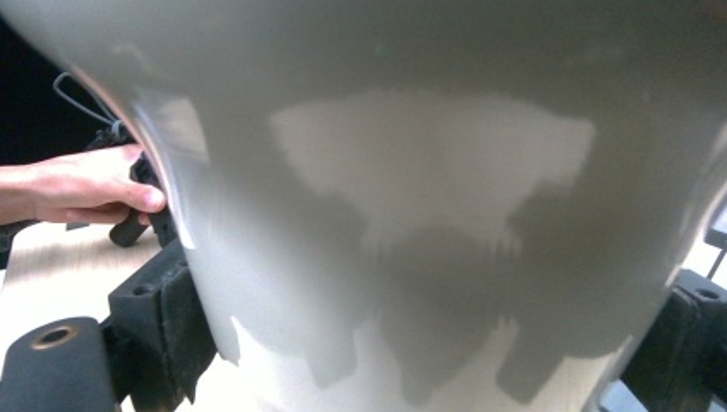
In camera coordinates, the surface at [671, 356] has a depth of 6.4 cm.
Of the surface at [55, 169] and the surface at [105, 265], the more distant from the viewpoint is the surface at [105, 265].
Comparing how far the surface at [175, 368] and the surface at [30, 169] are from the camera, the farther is the surface at [30, 169].
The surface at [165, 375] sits 6.5 cm from the camera.
